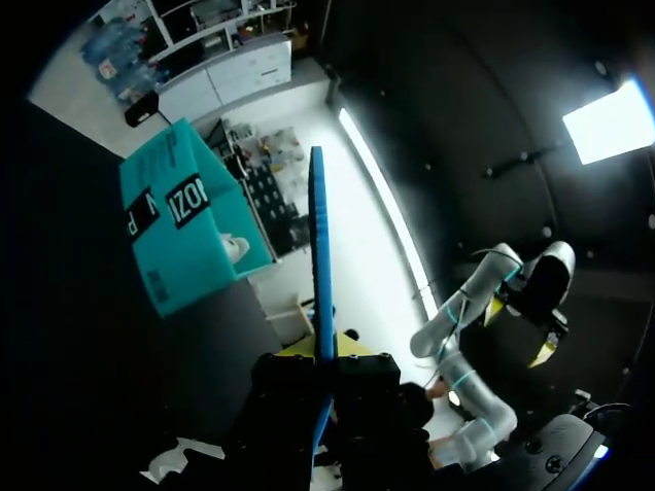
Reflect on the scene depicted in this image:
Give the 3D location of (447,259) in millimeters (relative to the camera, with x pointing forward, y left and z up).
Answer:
(3107, -1920, -221)

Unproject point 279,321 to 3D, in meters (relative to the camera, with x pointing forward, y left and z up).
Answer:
(3.073, 0.721, -1.141)

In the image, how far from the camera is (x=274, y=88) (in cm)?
259.7

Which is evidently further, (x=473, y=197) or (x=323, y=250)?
(x=473, y=197)

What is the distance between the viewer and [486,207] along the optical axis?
2.140 meters

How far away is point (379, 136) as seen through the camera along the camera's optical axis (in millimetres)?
3126

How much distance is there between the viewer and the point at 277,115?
322.6 centimetres

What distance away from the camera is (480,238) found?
2.437m

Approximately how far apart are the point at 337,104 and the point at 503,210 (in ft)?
10.036

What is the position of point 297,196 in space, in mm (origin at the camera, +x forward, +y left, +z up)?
(2955, 422, 688)

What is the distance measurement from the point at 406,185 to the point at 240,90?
2867 millimetres

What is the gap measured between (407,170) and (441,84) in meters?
1.523

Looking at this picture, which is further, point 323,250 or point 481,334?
point 481,334

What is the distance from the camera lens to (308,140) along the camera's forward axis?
130.16 inches

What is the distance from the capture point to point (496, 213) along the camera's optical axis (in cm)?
200.0

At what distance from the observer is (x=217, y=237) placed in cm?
26.1

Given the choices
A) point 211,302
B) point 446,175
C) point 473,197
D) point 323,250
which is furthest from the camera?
point 446,175

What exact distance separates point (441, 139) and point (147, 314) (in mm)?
3181

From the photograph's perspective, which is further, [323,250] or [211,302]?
[211,302]

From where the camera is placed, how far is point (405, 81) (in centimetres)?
233.3

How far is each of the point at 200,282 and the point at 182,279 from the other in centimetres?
3.0

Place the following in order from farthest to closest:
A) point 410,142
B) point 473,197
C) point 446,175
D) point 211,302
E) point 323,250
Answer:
1. point 410,142
2. point 446,175
3. point 473,197
4. point 211,302
5. point 323,250

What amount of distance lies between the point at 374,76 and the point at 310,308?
391.8 cm
